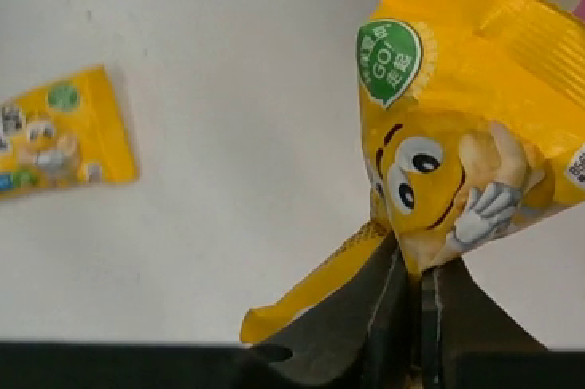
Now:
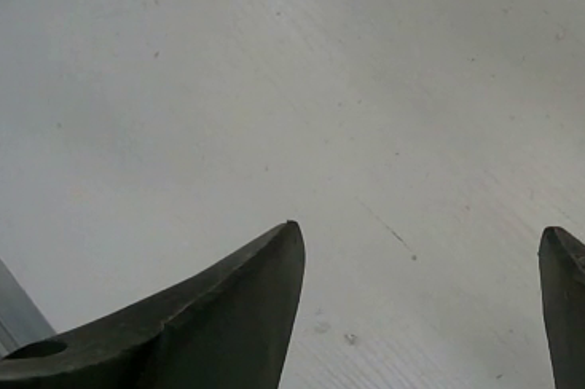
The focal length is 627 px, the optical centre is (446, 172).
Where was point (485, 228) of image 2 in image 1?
hidden
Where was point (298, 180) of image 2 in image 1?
[169, 291]
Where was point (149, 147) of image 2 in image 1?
[18, 242]
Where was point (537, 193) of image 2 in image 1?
hidden
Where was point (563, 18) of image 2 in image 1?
hidden
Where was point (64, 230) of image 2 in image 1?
out of view
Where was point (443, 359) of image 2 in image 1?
out of view
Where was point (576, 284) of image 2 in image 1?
on the gripper
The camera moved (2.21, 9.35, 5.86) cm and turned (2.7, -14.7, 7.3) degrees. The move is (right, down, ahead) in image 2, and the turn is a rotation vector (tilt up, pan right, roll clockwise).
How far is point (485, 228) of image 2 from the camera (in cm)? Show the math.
Same point in image 1: hidden, so can't triangulate
Estimated depth ≈ 29.7 cm
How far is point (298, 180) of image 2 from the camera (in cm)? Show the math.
Same point in image 1: (169, 291)
Lens distortion: small
Corrected for the turn = (169, 291) rotated by (-2.7, 14.7, -7.3) degrees = (361, 335)
Disparity in y = 335 − 180 = 155 px
Pixels from centre = 335 − 172 = 163 px
Depth = (focal length × move down − pixels from centre × move ahead) / disparity = (627 × 9.35 − 163 × 5.86) / 155 = (5862.45 − 955.18) / 155 = 4907.27 / 155 = 31.7 cm
